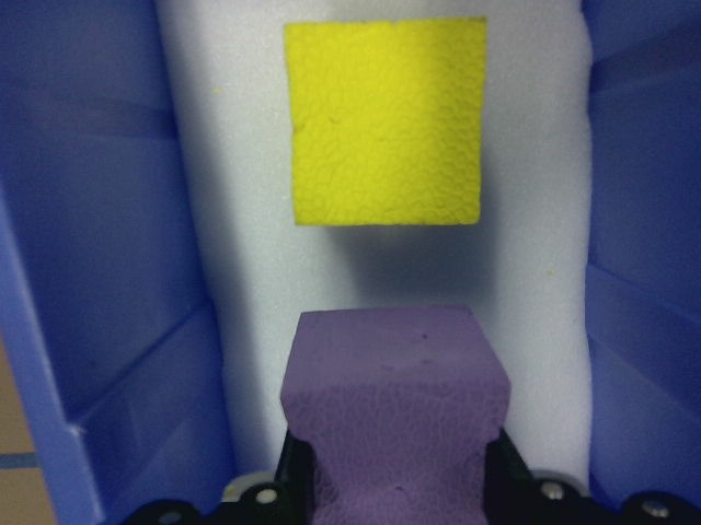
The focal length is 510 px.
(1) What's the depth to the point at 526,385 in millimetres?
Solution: About 239 mm.
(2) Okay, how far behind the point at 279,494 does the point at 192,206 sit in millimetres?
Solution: About 118 mm.
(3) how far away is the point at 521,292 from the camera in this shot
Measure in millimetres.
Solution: About 229 mm.
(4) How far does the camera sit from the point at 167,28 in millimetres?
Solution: About 212 mm.
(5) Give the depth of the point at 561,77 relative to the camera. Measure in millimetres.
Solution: About 208 mm.
